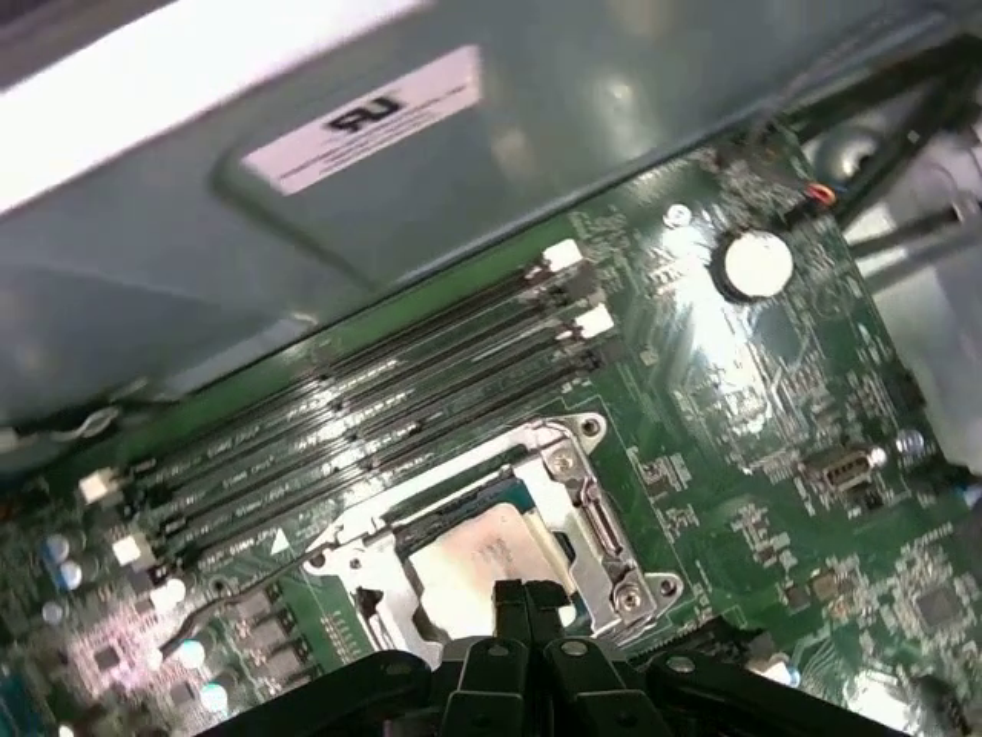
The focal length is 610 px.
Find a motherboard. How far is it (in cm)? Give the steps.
Position in the image: (649, 407)
Edges: (106, 440), (933, 438)
Apparent size = √((933 - 106)² + (440 - 438)²) = 827 px
Actual size ≈ 25.9 cm
Distance from the camera = focal length × actual size / apparent size = 610 × 25.9 / 827 = 19.1 cm
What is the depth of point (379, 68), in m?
0.066
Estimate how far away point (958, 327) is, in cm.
20.1
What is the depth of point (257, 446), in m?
0.187
